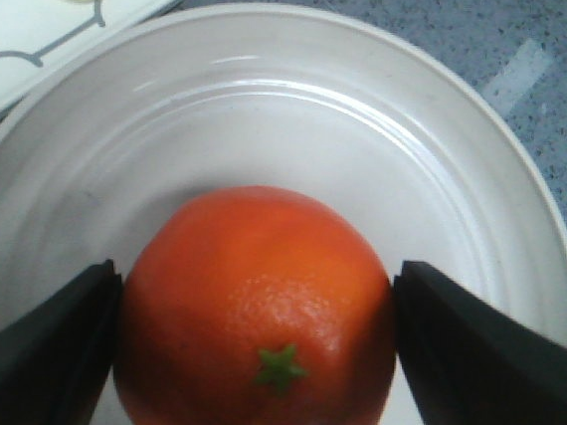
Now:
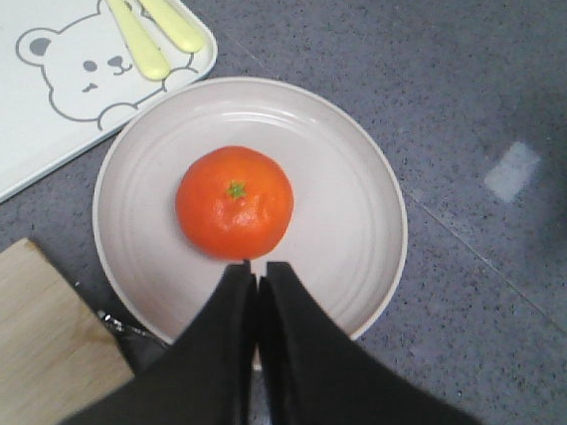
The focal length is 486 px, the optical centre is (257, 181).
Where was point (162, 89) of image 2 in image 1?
[96, 20]
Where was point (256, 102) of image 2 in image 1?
[291, 56]
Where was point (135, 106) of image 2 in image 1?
[37, 61]
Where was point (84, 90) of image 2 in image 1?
out of view
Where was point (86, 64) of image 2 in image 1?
out of view
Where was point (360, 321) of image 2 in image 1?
out of view
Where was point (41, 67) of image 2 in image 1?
out of view
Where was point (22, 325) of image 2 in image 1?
out of view
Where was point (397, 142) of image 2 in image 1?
[538, 133]
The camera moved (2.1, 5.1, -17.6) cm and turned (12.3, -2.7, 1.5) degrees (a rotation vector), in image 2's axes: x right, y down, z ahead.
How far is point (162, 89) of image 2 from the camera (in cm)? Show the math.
In image 1: (96, 20)
Lens distortion: small
With the camera's turn undone = (96, 20) rotated by (-12.3, 2.7, -1.5) degrees = (125, 135)
Shift in y = 135 - 89 = 46 px
Pixels from centre = 135 - 181 = -46 px
Depth = (focal length * move down - pixels from centre * move ahead) / shift = (486 * 5.1 - (-46) * (-17.6)) / 46 = (2478.6 - 809.6) / 46 = 1669 / 46 = 36.3 cm
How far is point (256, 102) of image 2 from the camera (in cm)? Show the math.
In image 1: (291, 56)
Lens distortion: small
With the camera's turn undone = (291, 56) rotated by (-12.3, 2.7, -1.5) degrees = (311, 162)
Shift in y = 162 - 102 = 60 px
Pixels from centre = 162 - 181 = -19 px
Depth = (focal length * move down - pixels from centre * move ahead) / shift = (486 * 5.1 - (-19) * (-17.6)) / 60 = (2478.6 - 334.4) / 60 = 2144.2 / 60 = 35.7 cm
